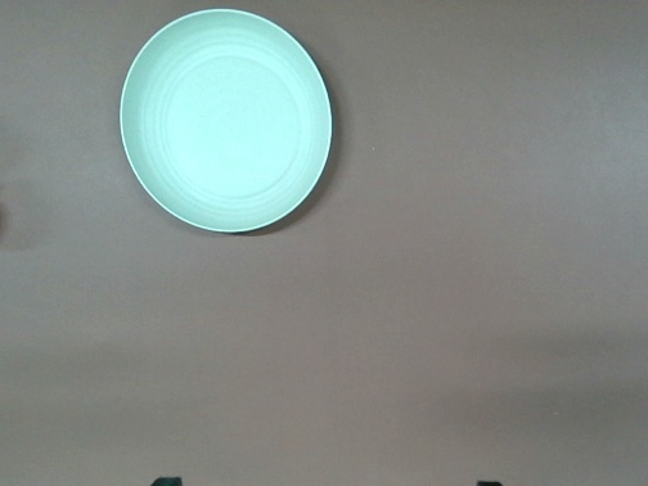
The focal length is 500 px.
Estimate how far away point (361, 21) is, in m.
0.530
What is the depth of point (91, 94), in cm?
54.9
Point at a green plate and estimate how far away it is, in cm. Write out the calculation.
Location: (228, 116)
Edges: (120, 120), (331, 120)
Apparent size = 331 − 120 = 211 px
Physical size ≈ 22.7 cm
Distance = focal length × physical size / apparent size = 500 × 22.7 / 211 = 53.8 cm
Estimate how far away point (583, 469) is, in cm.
61.8
